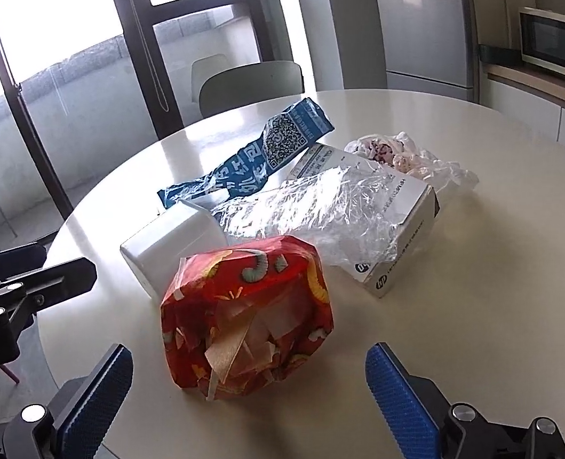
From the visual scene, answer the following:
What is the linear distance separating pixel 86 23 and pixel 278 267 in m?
2.120

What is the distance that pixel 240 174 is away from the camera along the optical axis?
314mm

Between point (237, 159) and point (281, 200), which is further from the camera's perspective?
point (237, 159)

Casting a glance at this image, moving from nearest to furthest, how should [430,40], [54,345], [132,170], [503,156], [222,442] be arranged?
1. [222,442]
2. [54,345]
3. [503,156]
4. [132,170]
5. [430,40]

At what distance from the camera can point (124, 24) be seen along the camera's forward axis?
143.5cm

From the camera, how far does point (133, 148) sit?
6.621 ft

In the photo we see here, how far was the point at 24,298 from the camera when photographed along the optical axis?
105 millimetres

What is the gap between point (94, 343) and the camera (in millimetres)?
210

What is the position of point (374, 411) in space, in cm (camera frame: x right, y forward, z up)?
(5.0, 14.6, -9.2)

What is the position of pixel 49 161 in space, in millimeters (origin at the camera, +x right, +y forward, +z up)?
(-1468, 1692, 478)

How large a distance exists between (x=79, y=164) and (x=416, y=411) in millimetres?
2374

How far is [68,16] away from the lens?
1339mm

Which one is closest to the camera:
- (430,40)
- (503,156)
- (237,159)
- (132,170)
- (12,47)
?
(237,159)

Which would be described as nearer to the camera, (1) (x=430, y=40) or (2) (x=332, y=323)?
(2) (x=332, y=323)

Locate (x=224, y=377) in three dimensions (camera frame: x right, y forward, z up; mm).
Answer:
(-23, 125, -61)

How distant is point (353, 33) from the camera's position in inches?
57.38

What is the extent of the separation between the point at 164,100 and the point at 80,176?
2.761 feet

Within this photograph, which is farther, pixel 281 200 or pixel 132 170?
pixel 132 170

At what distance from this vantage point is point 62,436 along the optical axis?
2.25 inches

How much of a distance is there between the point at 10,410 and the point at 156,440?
1385 mm

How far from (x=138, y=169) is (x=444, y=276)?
475 mm

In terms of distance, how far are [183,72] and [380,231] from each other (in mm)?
1977

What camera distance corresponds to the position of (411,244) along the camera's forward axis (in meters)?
0.200
